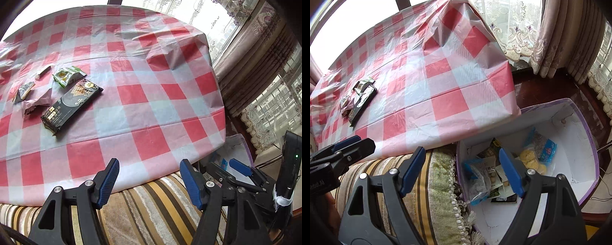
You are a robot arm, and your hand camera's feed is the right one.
The distance of the striped cushion at (423, 188) from the dark wooden ledge at (545, 88) is about 131.9 centimeters.
The camera sees the black packet at (364, 102) at a depth of 22.2 centimeters.
The striped cushion at (423, 188) is at a depth of 11.4 centimeters.
Between the dark wooden ledge at (545, 88) and the spot at (459, 20), the object deeper in the scene is the dark wooden ledge at (545, 88).
Comparing the spot at (547, 169) and the spot at (483, 33), the smaller distance from the camera belongs to the spot at (483, 33).
